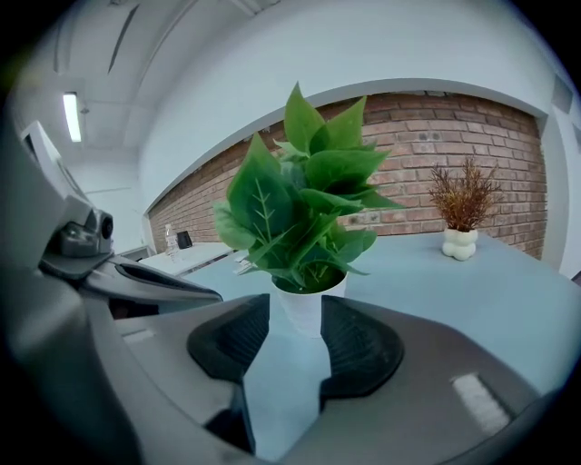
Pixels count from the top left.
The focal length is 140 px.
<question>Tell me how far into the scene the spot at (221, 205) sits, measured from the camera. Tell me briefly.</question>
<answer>Looking through the camera, the spot at (221, 205) is about 15.3 cm away.</answer>
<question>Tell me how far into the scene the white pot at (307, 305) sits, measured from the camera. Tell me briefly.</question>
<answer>Looking through the camera, the white pot at (307, 305) is about 14.5 cm away.</answer>
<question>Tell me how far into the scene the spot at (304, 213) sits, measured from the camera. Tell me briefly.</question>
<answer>Looking through the camera, the spot at (304, 213) is about 14.2 cm away.</answer>
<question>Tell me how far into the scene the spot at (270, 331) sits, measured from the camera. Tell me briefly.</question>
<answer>Looking through the camera, the spot at (270, 331) is about 19.0 cm away.</answer>
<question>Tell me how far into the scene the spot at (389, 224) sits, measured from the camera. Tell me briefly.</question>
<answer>Looking through the camera, the spot at (389, 224) is about 53.3 cm away.</answer>
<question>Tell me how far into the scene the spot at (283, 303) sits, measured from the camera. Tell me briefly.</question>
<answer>Looking through the camera, the spot at (283, 303) is about 16.4 cm away.</answer>
